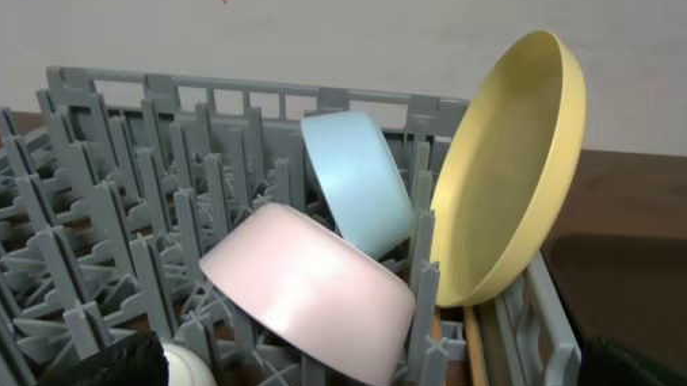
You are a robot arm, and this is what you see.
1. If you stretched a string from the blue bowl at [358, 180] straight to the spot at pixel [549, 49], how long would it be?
13.8 centimeters
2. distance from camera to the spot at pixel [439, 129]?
46.4 centimeters from the camera.
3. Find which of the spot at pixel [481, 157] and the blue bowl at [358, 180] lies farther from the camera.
The spot at pixel [481, 157] is more distant.
